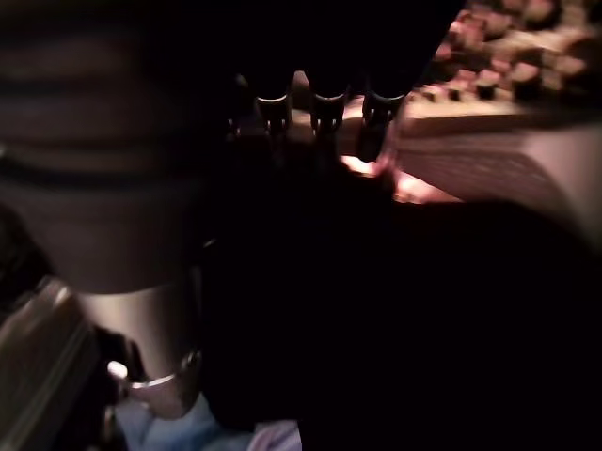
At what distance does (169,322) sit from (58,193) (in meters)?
0.064

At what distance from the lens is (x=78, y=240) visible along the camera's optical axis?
0.069 metres

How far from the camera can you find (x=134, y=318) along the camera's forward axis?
10.1 centimetres

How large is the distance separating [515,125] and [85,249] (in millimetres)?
187

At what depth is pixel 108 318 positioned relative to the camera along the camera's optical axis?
0.098 m

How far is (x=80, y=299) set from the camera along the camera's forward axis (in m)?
0.090

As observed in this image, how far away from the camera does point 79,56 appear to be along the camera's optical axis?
0.044 m

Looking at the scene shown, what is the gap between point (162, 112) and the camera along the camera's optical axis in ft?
0.181

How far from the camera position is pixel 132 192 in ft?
0.206

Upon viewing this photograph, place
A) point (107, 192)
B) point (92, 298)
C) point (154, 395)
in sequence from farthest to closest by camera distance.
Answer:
point (154, 395), point (92, 298), point (107, 192)

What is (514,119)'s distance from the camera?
14.6cm

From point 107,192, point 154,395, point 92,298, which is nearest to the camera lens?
point 107,192

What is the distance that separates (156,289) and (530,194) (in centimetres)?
17.7

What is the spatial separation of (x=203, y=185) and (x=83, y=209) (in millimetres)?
25

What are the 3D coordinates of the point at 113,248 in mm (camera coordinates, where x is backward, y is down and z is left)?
(-72, 2, 42)

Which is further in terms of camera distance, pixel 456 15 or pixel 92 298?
pixel 92 298

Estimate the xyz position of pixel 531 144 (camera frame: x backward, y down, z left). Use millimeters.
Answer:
(-144, -46, -119)

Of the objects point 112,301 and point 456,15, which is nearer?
point 456,15

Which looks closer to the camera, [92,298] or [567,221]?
[92,298]

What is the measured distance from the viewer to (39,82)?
46mm

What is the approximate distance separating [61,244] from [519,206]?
7.59 inches

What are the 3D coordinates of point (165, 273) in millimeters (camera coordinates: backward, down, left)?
(-93, 11, 38)
